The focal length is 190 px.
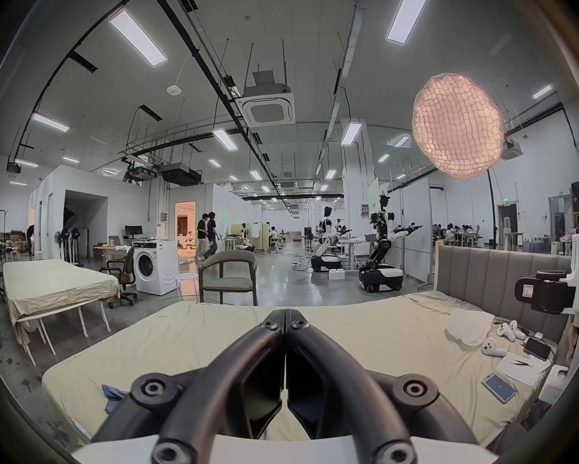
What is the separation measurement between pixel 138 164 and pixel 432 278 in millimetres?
9670

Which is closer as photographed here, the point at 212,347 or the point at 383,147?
the point at 212,347

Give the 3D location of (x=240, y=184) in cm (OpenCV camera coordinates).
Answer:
(-231.2, -222.6, 853.1)

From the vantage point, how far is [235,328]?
0.870 metres

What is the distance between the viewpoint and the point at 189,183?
23.445ft

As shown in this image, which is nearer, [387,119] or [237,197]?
[387,119]

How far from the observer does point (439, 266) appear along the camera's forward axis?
1136mm

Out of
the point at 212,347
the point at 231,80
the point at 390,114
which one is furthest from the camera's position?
the point at 390,114

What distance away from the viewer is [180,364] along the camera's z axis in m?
0.518

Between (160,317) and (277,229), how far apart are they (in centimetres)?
728.4

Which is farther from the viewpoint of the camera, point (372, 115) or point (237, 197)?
point (237, 197)

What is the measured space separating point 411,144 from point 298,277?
24.915 feet

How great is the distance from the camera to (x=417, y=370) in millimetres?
443

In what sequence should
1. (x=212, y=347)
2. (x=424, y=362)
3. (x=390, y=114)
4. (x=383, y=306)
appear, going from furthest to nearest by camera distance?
(x=390, y=114), (x=383, y=306), (x=212, y=347), (x=424, y=362)

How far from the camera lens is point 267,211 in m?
8.279

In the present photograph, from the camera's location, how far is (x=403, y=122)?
561.6 cm

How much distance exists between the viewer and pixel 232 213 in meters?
8.180

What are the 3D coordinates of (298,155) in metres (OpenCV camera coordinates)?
(0.461, -3.606, 8.399)

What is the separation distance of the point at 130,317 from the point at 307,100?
22.474ft

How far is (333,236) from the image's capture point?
4.270 m

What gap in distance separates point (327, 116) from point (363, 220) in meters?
3.980

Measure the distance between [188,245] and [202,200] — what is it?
6.548ft

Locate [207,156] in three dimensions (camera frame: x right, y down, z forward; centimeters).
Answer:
(-370.1, -340.3, 754.7)
